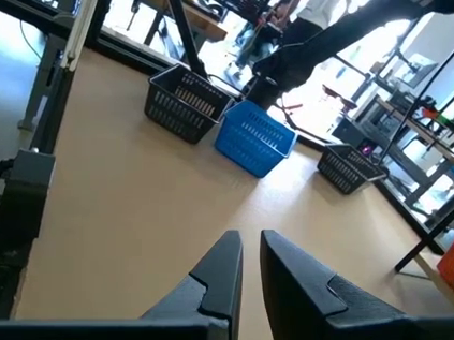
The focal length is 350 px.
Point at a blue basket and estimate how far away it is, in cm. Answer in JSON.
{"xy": [254, 142], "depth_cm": 50.6}
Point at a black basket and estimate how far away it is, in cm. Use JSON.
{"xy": [348, 168], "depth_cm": 68.5}
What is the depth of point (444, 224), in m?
0.51
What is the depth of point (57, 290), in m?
0.23
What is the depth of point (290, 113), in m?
0.85
